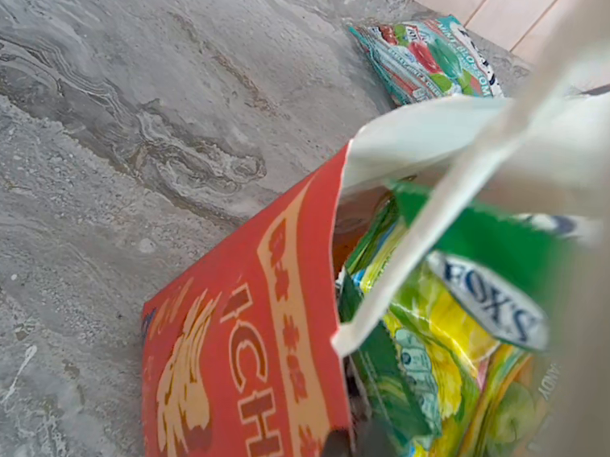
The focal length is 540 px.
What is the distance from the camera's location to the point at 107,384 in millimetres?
346

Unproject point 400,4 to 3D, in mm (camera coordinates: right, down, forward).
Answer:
(110, -243, 591)

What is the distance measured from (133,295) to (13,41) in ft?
0.662

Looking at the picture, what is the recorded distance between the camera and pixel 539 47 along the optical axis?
0.625 meters

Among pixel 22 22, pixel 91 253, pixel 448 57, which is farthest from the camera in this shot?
pixel 448 57

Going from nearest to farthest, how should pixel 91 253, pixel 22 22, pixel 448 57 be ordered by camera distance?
pixel 91 253 < pixel 22 22 < pixel 448 57

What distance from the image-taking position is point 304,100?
483 mm

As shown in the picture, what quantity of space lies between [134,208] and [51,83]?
110mm

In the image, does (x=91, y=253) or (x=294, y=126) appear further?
(x=294, y=126)

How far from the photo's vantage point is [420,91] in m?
0.504

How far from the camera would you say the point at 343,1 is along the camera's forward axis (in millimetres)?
558

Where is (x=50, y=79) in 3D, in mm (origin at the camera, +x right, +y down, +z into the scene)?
(-184, -104, 404)

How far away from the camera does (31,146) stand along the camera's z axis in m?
0.382

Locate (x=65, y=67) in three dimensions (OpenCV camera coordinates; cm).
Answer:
(-17.8, -11.5, 41.3)

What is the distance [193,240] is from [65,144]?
0.356 feet

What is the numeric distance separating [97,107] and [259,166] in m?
0.126

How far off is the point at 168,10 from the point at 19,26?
0.115m

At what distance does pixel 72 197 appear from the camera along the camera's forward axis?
14.92 inches

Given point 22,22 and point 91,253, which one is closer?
point 91,253

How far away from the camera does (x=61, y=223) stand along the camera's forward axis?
1.216ft

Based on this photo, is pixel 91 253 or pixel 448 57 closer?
pixel 91 253

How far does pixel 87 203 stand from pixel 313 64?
23.6cm

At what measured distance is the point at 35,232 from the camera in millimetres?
363
